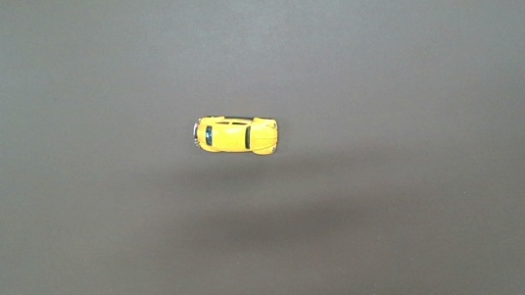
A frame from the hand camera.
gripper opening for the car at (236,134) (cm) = 4.4
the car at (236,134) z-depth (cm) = 47.7
